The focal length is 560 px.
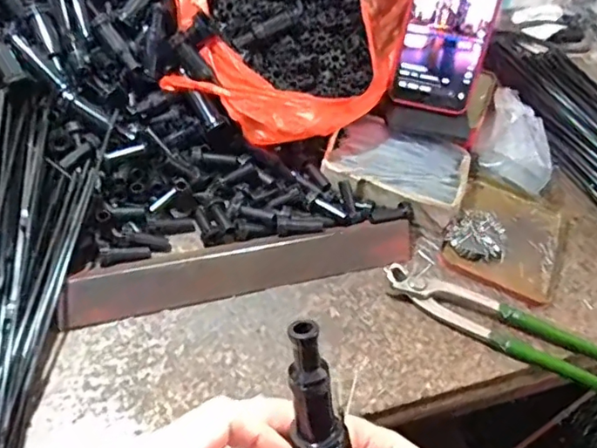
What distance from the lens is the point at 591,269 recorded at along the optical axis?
51.6 cm

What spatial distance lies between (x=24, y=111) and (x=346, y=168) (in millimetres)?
273

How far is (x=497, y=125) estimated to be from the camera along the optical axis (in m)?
0.565

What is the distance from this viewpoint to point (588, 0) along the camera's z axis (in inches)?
29.28

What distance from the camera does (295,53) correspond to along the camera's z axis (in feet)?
1.717

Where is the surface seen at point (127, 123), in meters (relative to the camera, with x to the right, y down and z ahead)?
(-0.146, -0.086, 0.482)

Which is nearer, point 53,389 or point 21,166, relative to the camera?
point 53,389

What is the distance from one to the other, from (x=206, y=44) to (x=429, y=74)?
204 millimetres

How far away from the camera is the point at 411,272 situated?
48.9 cm

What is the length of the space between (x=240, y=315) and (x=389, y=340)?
0.390ft

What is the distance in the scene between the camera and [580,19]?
0.751 metres

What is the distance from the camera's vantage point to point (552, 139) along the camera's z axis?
590mm

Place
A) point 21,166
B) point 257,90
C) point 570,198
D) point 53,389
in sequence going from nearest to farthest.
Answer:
point 53,389 < point 21,166 < point 257,90 < point 570,198

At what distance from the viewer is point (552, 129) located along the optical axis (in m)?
0.591

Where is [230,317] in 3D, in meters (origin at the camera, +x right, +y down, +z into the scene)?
(-0.053, 0.073, 0.438)

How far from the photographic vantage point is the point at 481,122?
56.5 cm

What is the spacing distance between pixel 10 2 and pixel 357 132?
1.085 ft

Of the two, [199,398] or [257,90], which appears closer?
[199,398]

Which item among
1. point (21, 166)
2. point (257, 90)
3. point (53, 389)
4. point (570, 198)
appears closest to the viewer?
point (53, 389)

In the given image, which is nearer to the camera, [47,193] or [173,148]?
[47,193]

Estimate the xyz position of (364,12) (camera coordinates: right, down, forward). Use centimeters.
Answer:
(5.9, -18.9, 50.5)

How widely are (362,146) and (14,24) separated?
0.327 m

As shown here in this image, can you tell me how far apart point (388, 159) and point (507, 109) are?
5.72 inches
